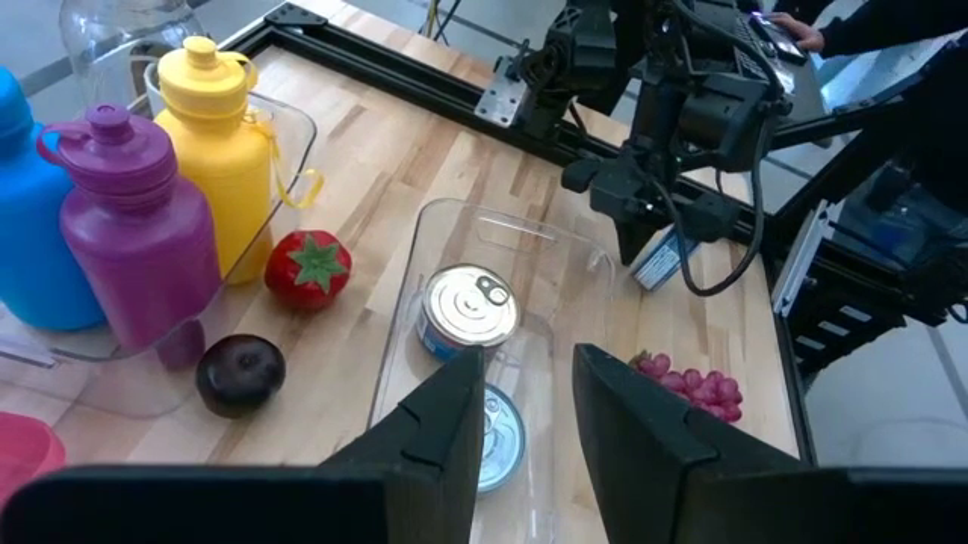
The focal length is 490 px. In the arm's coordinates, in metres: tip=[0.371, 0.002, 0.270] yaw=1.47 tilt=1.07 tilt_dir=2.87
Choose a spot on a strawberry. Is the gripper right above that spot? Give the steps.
Strawberry: pixel (310, 268)
Spot straight below the gripper: below the image
Error right in the image ≈ -0.086 m
Error up in the image ≈ 0.194 m
Image right, in the arm's axes = (cos(yaw), sin(yaw)) = (cos(1.47), sin(1.47)) = (0.101, 0.995)
Image up, in the arm's axes = (-sin(yaw), cos(yaw)) = (-0.995, 0.101)
Move = error right × image right + error up × image up = -0.086 × (0.101, 0.995) + 0.194 × (-0.995, 0.101) = (-0.202, -0.066) m
New position = tip + move = (0.371, 0.002) + (-0.202, -0.066) = (0.169, -0.064) m
Distance to move = √((-0.202)² + (-0.066)²) = 0.213 m
Lined up (within 0.02 m)? 0.213 ≥ 0.02, so no
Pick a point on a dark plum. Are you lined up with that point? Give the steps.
Dark plum: pixel (242, 375)
Spot straight below the gripper: below the image
Error right in the image ≈ -0.109 m
Error up in the image ≈ 0.101 m
Image right, in the arm's axes = (cos(yaw), sin(yaw)) = (cos(1.47), sin(1.47)) = (0.101, 0.995)
Image up, in the arm's axes = (-sin(yaw), cos(yaw)) = (-0.995, 0.101)
Move = error right × image right + error up × image up = -0.109 × (0.101, 0.995) + 0.101 × (-0.995, 0.101) = (-0.112, -0.098) m
New position = tip + move = (0.371, 0.002) + (-0.112, -0.098) = (0.259, -0.096) m
Distance to move = √((-0.112)² + (-0.098)²) = 0.149 m
Lined up (within 0.02 m)? 0.149 ≥ 0.02, so no
